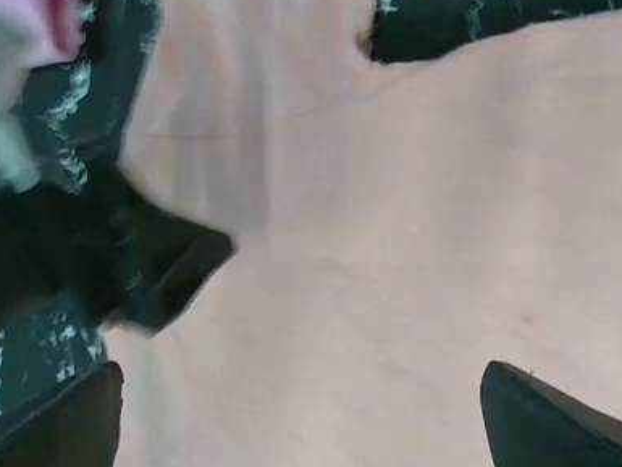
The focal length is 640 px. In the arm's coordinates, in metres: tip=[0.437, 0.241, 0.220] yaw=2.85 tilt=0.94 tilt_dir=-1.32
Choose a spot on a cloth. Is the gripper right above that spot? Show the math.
Cloth: at (575, 199)
Where the gripper would land: (541, 295)
Error right in the picture ≈ 0.015 m
Error up in the picture ≈ 0.046 m
Picture right, in the arm's axes = (cos(yaw), sin(yaw)) = (cos(2.85), sin(2.85)) = (-0.958, 0.287)
Picture up, in the arm's axes = (-sin(yaw), cos(yaw)) = (-0.287, -0.958)
Move = error right × picture right + error up × picture up = 0.015 × (-0.958, 0.287) + 0.046 × (-0.287, -0.958) = (-0.028, -0.040) m
New position = tip + move = (0.437, 0.241) + (-0.028, -0.040) = (0.409, 0.201) m
Length of the move = √((-0.028)² + (-0.040)²) = 0.049 m
Lined up (within 0.02 m)? 0.049 ≥ 0.02, so no
